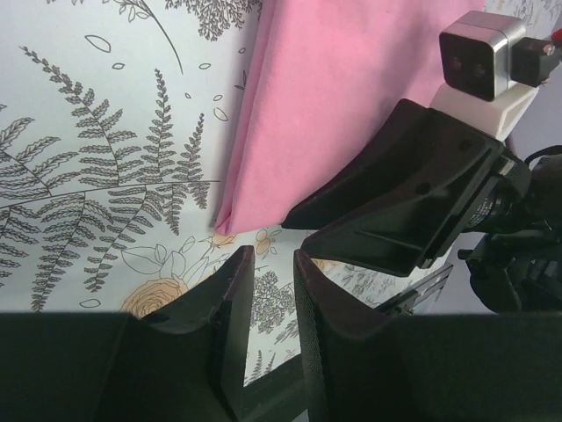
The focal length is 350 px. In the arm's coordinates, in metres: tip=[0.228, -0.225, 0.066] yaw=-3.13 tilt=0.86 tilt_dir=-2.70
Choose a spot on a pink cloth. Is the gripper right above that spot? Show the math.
Pink cloth: pixel (335, 61)
Where the gripper would land: (200, 212)
Offset right in the image ≈ 0.082 m
Offset up in the image ≈ 0.066 m
Image right, in the arm's axes = (cos(yaw), sin(yaw)) = (cos(-3.13), sin(-3.13)) = (-1.000, -0.012)
Image up, in the arm's axes = (-sin(yaw), cos(yaw)) = (0.012, -1.000)
Move = offset right · image right + offset up · image up = 0.082 · (-1.000, -0.012) + 0.066 · (0.012, -1.000) = (-0.081, -0.067) m
Goal = tip + move = (0.228, -0.225) + (-0.081, -0.067) = (0.147, -0.292) m
Length of the move = √((-0.081)² + (-0.067)²) = 0.105 m
Lined up (within 0.02 m)? 0.105 ≥ 0.02, so no
